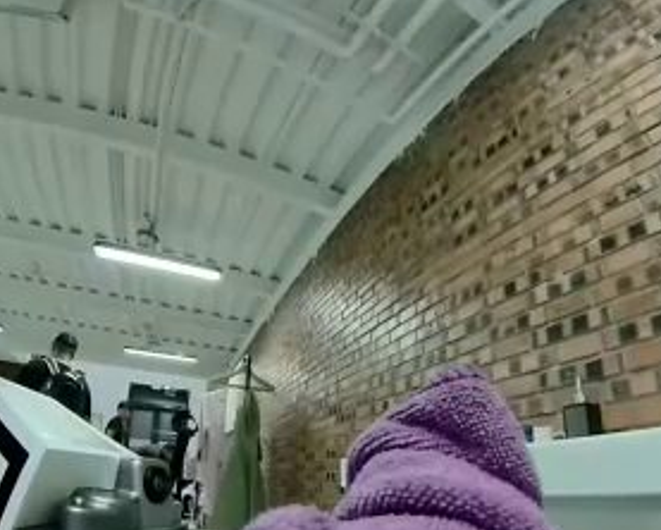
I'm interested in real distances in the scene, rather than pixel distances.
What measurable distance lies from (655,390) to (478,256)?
0.73 metres

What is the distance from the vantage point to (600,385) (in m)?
0.60

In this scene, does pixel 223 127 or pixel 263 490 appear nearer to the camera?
pixel 263 490

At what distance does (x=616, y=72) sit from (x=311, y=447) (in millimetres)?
2289

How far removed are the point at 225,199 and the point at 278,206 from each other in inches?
17.85

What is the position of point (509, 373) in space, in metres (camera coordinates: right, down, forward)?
(0.473, 0.279, 0.856)

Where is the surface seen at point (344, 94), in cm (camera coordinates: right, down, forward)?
(4.5, -102.8, 225.0)

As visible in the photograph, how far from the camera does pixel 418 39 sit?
1.92 m

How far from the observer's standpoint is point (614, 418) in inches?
21.12

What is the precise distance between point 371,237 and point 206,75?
1459 millimetres

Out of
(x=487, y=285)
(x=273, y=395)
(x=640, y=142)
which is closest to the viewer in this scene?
(x=640, y=142)

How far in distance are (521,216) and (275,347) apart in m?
2.84

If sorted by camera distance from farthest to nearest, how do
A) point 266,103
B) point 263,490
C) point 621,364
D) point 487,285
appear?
point 266,103 → point 263,490 → point 487,285 → point 621,364

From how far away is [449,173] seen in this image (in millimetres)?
1503

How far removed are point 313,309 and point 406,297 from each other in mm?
1259

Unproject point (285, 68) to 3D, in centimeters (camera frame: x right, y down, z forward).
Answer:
(-29.7, -111.7, 213.7)

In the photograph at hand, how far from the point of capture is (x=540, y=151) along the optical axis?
3.407ft

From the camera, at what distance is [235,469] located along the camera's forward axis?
2013 mm

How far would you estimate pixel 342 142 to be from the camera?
105.34 inches

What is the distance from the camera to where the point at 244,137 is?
2.75 m

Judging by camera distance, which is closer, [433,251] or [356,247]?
[433,251]

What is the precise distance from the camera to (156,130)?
8.720 feet

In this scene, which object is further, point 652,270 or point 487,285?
point 487,285
